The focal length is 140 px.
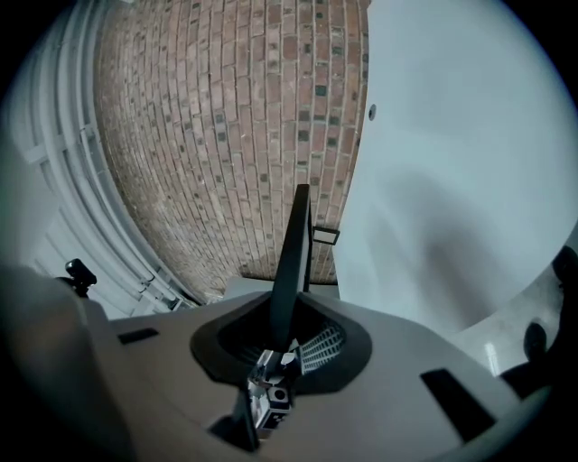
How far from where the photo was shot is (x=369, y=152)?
392 mm

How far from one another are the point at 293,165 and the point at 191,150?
515mm

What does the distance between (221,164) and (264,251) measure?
1.978 feet

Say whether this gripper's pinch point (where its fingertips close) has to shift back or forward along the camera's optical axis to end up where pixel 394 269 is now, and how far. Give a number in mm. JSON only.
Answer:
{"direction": "forward", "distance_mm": 161}

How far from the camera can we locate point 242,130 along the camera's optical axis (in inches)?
19.08

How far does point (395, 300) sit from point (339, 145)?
0.562 meters

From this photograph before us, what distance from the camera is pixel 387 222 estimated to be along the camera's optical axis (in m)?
0.309

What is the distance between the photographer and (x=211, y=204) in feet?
2.390

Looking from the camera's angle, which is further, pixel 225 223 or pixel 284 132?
pixel 225 223

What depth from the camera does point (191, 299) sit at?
1.932m

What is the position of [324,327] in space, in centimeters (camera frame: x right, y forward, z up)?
(2.2, 6.7, -5.7)

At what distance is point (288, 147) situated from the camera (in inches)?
20.43

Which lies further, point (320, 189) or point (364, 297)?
point (320, 189)

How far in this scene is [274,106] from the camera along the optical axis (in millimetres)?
419

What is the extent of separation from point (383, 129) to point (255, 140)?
47.1 centimetres

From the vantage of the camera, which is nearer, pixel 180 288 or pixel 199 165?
pixel 199 165

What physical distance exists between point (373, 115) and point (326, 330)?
1.863 ft

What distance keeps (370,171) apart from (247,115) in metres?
0.511

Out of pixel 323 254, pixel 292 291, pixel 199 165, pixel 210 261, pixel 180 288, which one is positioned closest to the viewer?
pixel 292 291

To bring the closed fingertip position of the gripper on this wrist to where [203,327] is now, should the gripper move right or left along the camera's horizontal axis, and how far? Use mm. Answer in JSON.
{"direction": "left", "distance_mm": 32}

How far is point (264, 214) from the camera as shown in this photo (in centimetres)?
74.0

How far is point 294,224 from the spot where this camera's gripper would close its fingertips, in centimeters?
6.1

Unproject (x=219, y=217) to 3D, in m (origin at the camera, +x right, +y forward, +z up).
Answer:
(-0.406, 0.781, 0.065)

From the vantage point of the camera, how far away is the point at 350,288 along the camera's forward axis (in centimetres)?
50.5

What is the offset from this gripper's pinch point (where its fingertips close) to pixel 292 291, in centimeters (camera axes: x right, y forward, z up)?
(1.1, -1.3, 0.7)

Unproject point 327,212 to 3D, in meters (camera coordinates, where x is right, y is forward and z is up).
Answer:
(0.212, 0.692, 0.080)

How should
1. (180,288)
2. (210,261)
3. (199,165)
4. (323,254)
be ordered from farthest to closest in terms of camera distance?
(180,288) > (210,261) > (323,254) > (199,165)
